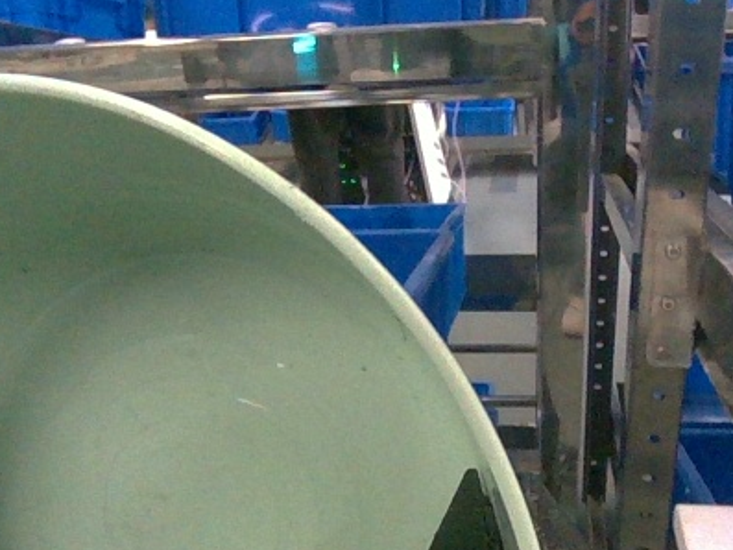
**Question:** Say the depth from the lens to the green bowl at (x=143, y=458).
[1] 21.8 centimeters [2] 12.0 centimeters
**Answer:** [2] 12.0 centimeters

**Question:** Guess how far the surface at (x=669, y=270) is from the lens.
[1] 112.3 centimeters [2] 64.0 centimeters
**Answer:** [2] 64.0 centimeters

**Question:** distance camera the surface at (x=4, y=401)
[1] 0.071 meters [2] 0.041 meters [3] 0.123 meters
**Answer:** [3] 0.123 meters

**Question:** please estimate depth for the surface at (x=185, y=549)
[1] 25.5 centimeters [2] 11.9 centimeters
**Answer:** [2] 11.9 centimeters

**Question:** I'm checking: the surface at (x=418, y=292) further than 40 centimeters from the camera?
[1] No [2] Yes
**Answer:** [2] Yes

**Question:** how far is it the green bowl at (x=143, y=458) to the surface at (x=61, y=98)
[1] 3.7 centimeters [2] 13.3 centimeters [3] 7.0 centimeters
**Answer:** [3] 7.0 centimeters

